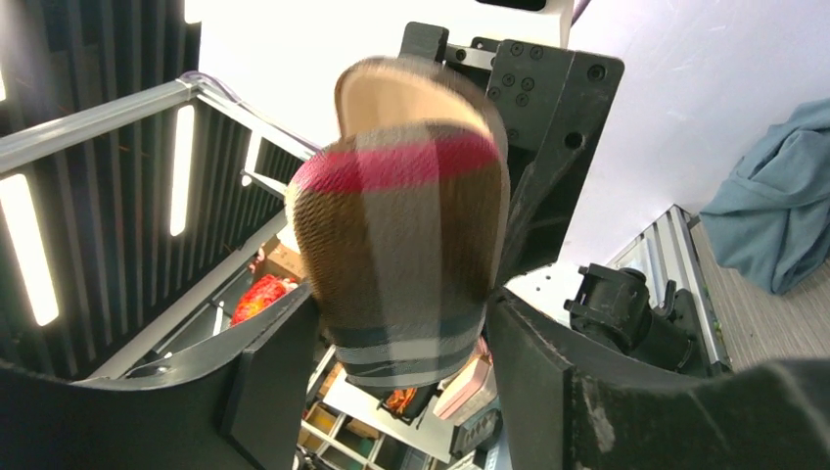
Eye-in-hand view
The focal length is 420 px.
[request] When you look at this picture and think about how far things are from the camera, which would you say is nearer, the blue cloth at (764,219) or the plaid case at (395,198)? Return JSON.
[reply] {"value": "plaid case"}
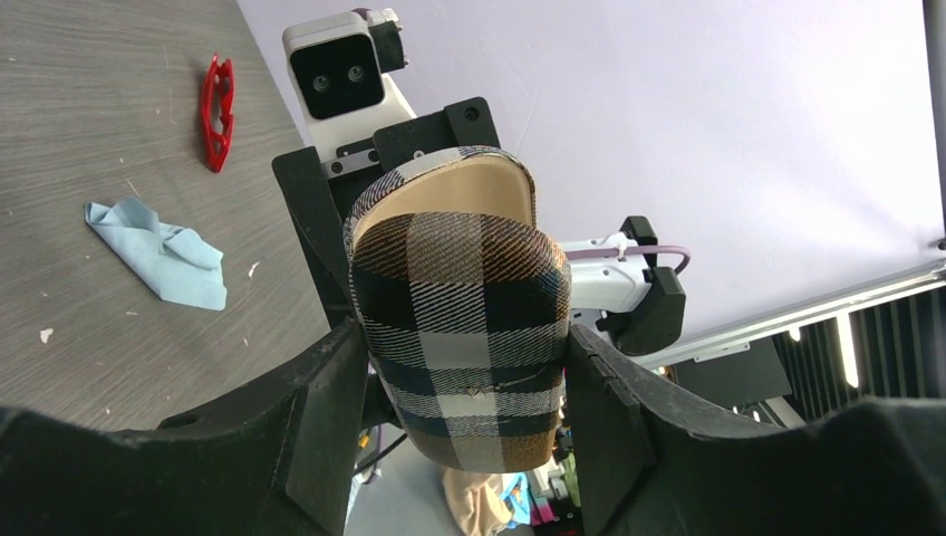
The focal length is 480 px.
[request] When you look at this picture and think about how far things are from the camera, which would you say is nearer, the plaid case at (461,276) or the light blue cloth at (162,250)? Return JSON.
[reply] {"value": "plaid case"}
